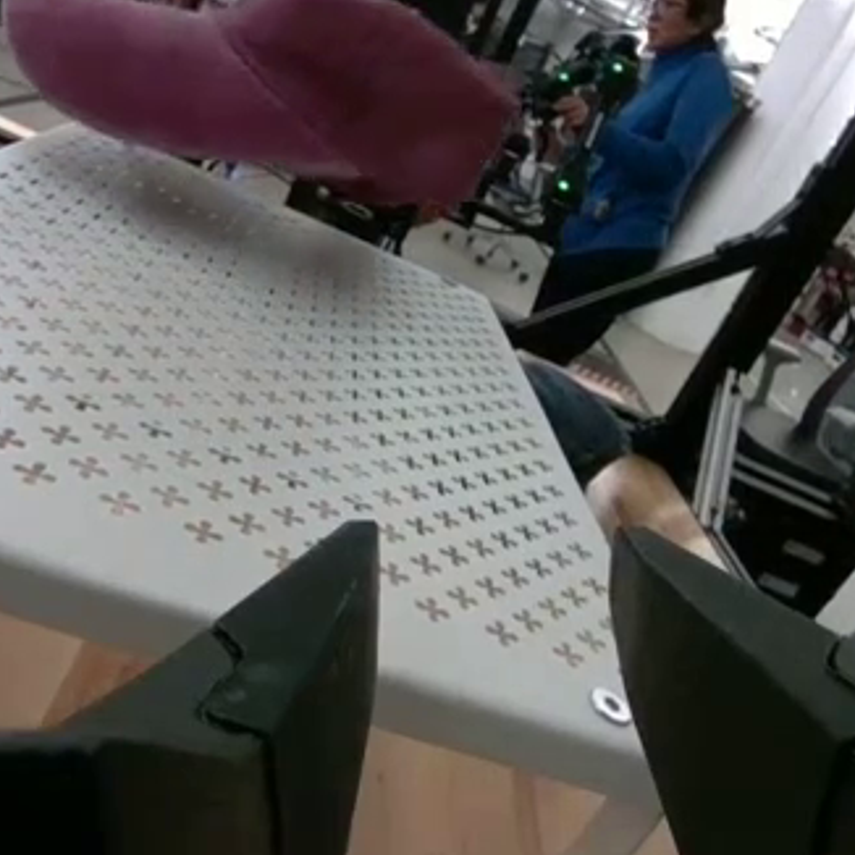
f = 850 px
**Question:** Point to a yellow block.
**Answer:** I can't see the yellow block here.

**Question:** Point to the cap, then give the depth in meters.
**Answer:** [260, 69], 0.307 m

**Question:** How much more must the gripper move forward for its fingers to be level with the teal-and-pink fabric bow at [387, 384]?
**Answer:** I can't answer that: there isn't a teal-and-pink fabric bow in the photo.

